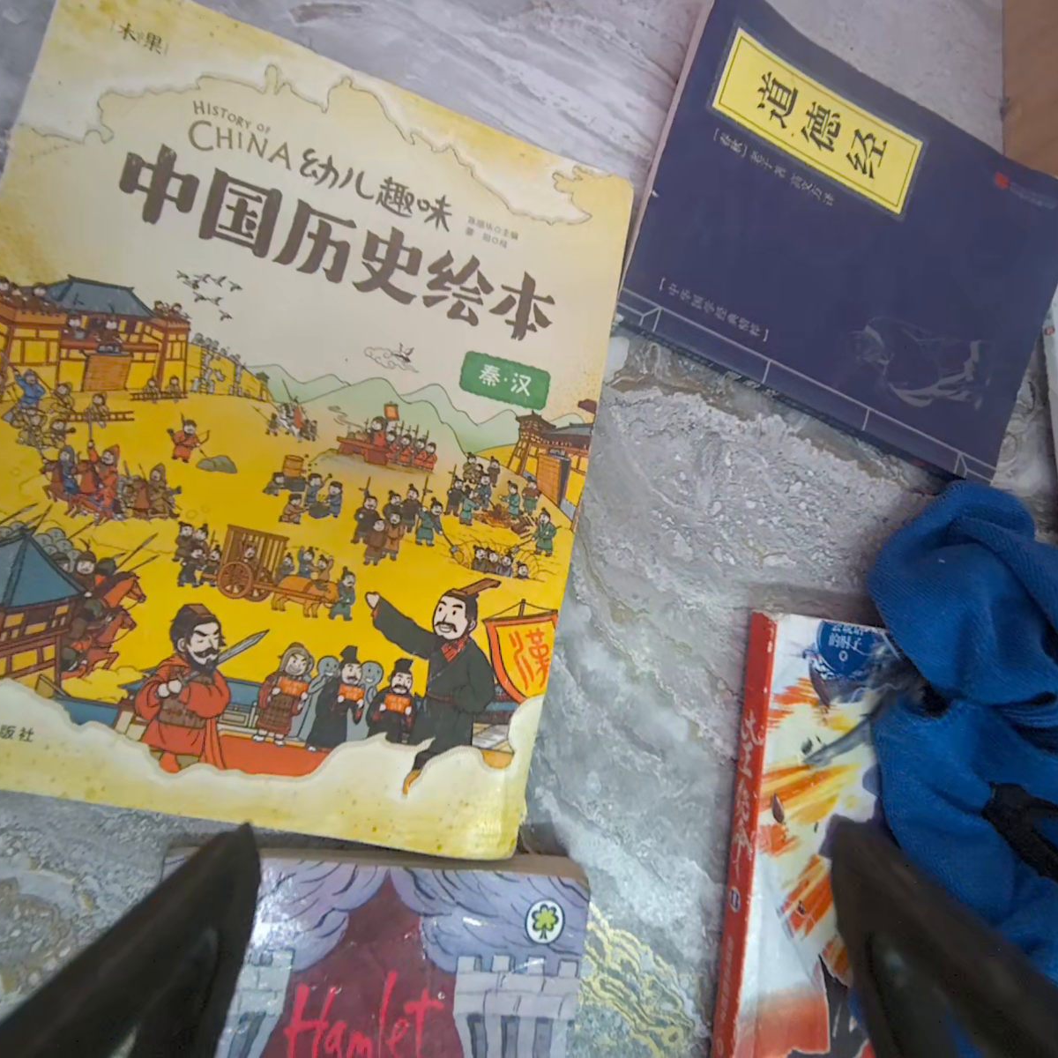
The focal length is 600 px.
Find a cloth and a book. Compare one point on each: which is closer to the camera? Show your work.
Cloth: pixel (1030, 629), depth ≈ 21.5 cm
Book: pixel (212, 597), depth ≈ 18.0 cm
Compare the depths: 18.0 < 21.5
Closer: book
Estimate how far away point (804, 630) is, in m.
0.221
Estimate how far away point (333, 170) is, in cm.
19.9
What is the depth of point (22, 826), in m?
0.168
